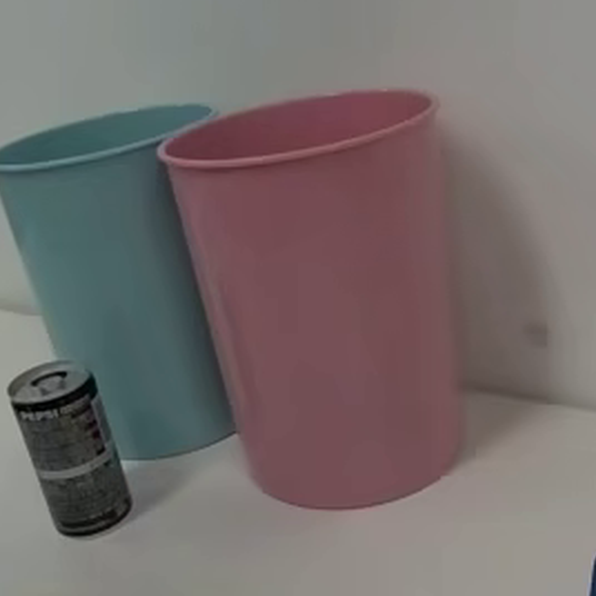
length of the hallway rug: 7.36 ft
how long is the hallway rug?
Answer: 7.36 ft
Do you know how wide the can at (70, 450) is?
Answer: 50 millimeters
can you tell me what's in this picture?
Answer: a pink bin and a teal bin stand side by side on a white surface against a pale wall, with a dark pepsi can in front.
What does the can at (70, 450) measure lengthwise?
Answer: 111 millimeters
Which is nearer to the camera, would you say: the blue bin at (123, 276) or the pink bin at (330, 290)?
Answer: the pink bin
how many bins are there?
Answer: there are two bins.
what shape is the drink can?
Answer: a cylinder
